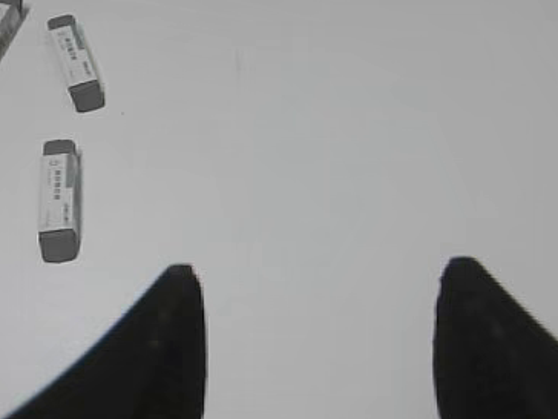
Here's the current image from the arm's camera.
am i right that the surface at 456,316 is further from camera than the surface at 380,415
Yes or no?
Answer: No
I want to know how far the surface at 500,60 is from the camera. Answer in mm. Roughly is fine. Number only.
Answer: 419
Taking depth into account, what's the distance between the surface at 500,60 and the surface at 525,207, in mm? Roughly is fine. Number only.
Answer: 97
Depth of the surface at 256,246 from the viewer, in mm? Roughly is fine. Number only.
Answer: 360
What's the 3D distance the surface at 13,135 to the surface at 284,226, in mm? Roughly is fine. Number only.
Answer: 146
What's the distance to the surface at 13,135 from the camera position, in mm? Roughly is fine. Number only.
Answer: 390
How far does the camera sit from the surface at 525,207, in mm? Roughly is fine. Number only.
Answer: 371
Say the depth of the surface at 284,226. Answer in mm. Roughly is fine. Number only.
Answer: 366
